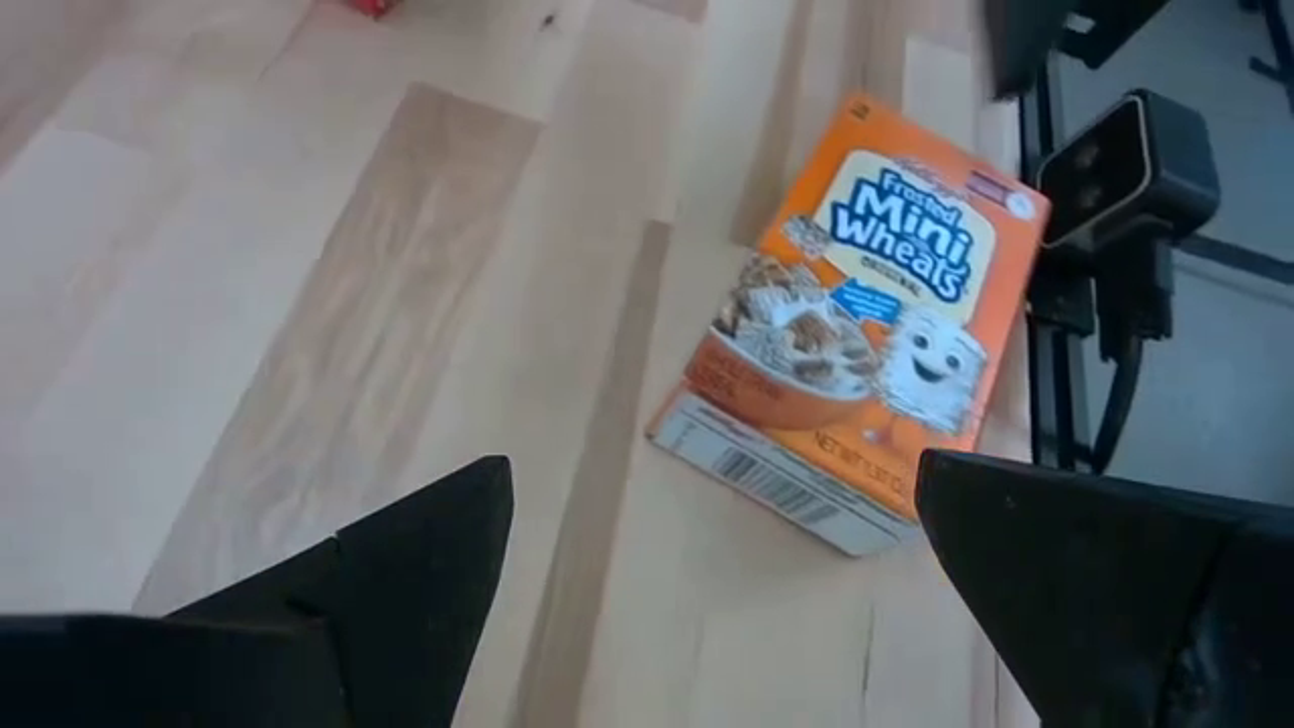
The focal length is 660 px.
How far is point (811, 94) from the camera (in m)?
0.256
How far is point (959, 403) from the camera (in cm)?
16.4
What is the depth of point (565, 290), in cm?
20.1
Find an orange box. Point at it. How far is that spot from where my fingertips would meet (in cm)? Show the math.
Where the fingertips would meet: at (713, 484), depth ≈ 11.0 cm
Orange box: at (842, 371), depth ≈ 16.0 cm
Ahead = object depth − fingertip depth = 16.0 − 11.0 = 5.0 cm
Right of the fingertips ≈ 3.6 cm
Down from the fingertips ≈ -1.9 cm
Total distance = √(ahead² + right² + down²) = √(5.0² + 3.6² + (-1.9)²) = 6.4 cm
